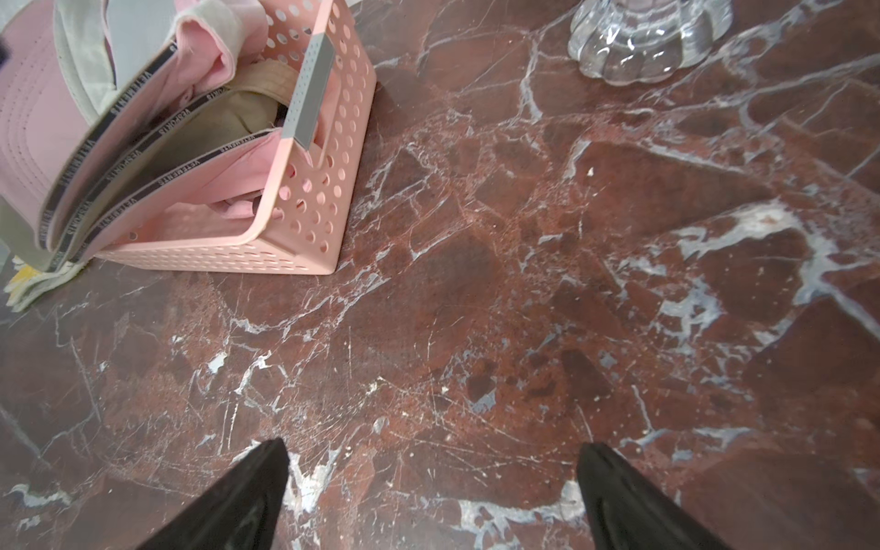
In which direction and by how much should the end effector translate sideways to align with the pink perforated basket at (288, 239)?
9.1 centimeters left
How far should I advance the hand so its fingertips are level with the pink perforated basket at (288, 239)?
Approx. 12.3 centimeters
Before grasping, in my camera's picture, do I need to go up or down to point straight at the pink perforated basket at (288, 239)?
Up
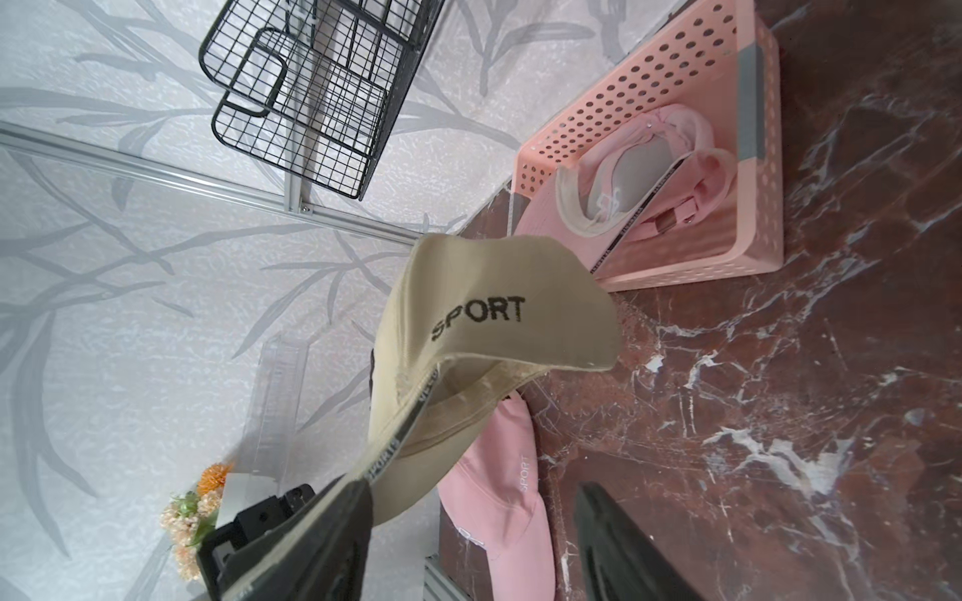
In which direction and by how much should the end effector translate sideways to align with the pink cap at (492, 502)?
2.7 centimeters right
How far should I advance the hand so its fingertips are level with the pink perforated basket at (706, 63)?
Approx. 32.4 centimeters
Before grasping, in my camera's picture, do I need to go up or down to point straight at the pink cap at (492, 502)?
Down
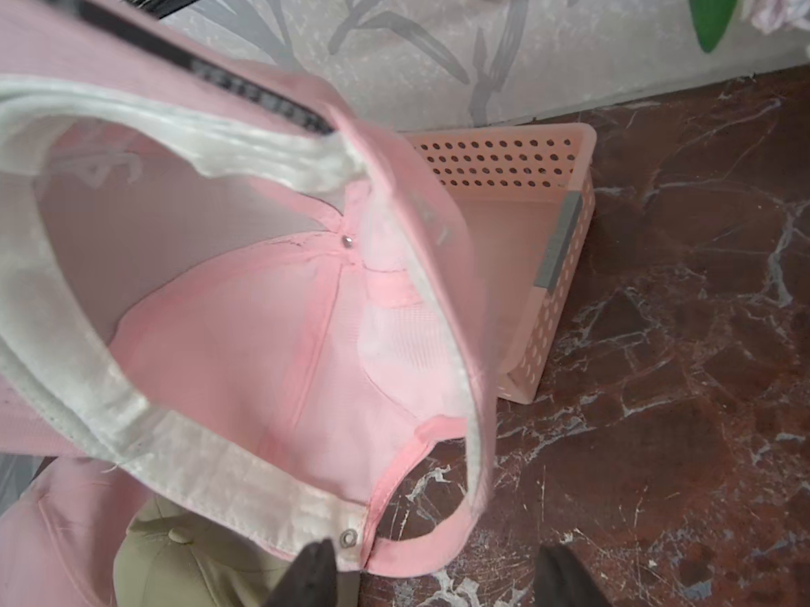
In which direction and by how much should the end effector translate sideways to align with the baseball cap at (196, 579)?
15.2 centimeters left
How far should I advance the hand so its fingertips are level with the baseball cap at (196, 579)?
Approx. 12.7 centimeters
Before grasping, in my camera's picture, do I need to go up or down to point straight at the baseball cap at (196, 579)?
Down
